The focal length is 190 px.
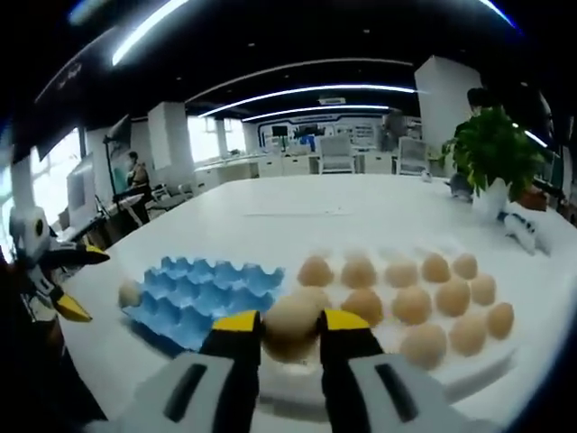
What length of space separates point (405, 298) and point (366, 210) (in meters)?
0.362

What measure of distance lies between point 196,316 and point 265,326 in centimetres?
12.1

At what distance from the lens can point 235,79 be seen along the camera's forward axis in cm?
310.0

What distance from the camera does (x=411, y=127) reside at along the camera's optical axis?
491.0 cm

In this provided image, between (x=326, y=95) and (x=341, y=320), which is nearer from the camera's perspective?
(x=341, y=320)

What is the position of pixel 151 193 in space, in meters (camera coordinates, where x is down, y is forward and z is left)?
(-0.419, 2.105, 1.967)

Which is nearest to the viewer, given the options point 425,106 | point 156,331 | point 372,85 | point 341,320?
point 341,320

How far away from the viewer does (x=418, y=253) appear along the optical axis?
0.218 metres

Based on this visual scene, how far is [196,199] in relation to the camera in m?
0.852

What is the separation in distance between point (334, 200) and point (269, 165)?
7.695 ft

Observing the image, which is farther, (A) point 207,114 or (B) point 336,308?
(A) point 207,114

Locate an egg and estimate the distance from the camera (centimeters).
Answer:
(290,317), 10.5 centimeters

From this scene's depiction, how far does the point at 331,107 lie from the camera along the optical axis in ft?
18.149

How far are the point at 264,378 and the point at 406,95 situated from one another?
6832 mm

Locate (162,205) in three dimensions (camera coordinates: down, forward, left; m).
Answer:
(-0.241, 2.097, 1.709)

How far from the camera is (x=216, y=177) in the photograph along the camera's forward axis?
3.121 m

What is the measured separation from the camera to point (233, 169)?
11.041ft

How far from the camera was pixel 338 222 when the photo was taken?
0.435 metres
